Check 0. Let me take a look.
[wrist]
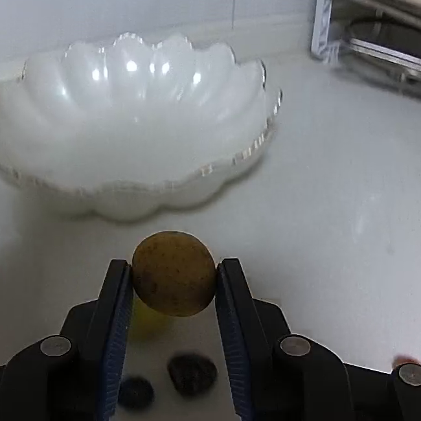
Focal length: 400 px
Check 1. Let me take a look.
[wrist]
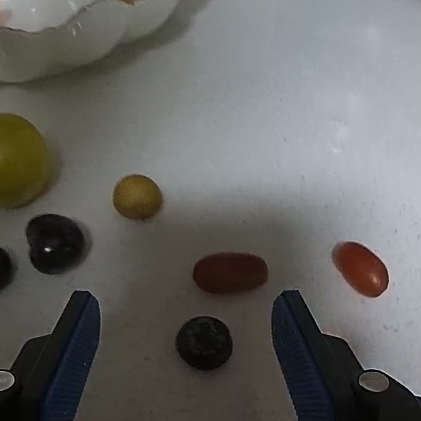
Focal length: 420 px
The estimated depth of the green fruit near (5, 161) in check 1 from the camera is one hundred eighty-four millimetres.
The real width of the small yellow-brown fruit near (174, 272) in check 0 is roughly twenty-three millimetres.
